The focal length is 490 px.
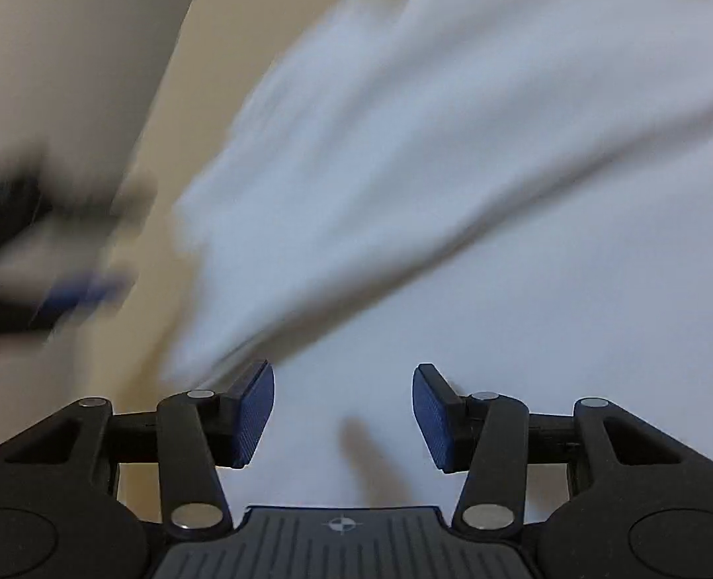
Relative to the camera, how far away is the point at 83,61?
1.664 metres

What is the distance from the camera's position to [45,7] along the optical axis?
4.912 ft

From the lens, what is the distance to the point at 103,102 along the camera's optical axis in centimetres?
174.9

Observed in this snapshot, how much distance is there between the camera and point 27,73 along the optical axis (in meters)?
1.465

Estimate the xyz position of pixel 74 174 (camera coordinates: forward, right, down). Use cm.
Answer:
(163.0, -108.9, -43.5)

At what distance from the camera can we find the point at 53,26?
153.8 centimetres

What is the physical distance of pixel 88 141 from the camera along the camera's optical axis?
5.544ft

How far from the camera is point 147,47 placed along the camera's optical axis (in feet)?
6.329

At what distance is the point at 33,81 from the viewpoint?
148.6 centimetres

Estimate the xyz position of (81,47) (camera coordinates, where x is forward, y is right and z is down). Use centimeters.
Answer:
(165.4, -116.6, -101.3)

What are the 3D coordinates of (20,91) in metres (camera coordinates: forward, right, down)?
(1.447, -1.291, -0.746)

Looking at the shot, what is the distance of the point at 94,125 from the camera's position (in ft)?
5.607
